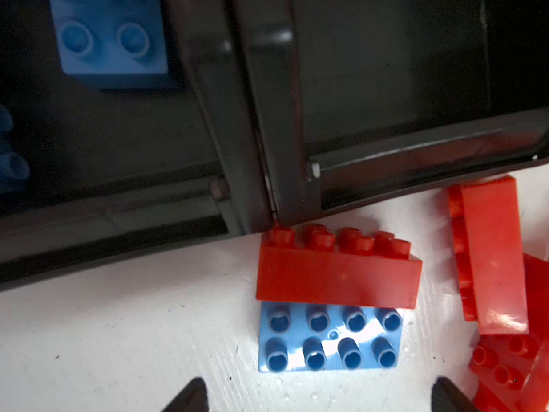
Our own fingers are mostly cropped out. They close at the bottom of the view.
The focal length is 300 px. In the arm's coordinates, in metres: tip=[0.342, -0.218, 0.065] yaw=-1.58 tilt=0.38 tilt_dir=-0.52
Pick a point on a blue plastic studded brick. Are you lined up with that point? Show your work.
Blue plastic studded brick: at (312, 336)
Going straight down, the gripper lands at: (303, 345)
Offset right in the picture ≈ 0.004 m
Offset up in the picture ≈ 0.002 m
Picture right, in the arm's axes = (cos(yaw), sin(yaw)) = (cos(-1.58), sin(-1.58)) = (-0.009, -1.000)
Picture up, in the arm's axes = (-sin(yaw), cos(yaw)) = (1.000, -0.009)
Move = offset right × picture right + offset up × picture up = 0.004 × (-0.009, -1.000) + 0.002 × (1.000, -0.009) = (0.002, -0.004) m
New position = tip + move = (0.342, -0.218) + (0.002, -0.004) = (0.344, -0.222) m
Length of the move = √(0.002² + (-0.004)²) = 0.004 m
Lined up (within 0.02 m)? 0.004 < 0.02, so yes
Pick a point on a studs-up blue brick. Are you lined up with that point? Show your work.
Studs-up blue brick: at (105, 2)
Going straight down, the gripper lands at: (303, 345)
Offset right in the picture ≈ -0.062 m
Offset up in the picture ≈ 0.114 m
Picture right, in the arm's axes = (cos(yaw), sin(yaw)) = (cos(-1.58), sin(-1.58)) = (-0.009, -1.000)
Picture up, in the arm's axes = (-sin(yaw), cos(yaw)) = (1.000, -0.009)
Move = offset right × picture right + offset up × picture up = -0.062 × (-0.009, -1.000) + 0.114 × (1.000, -0.009) = (0.115, 0.061) m
New position = tip + move = (0.342, -0.218) + (0.115, 0.061) = (0.457, -0.157) m
Length of the move = √(0.115² + 0.061²) = 0.130 m
Lined up (within 0.02 m)? 0.130 ≥ 0.02, so no
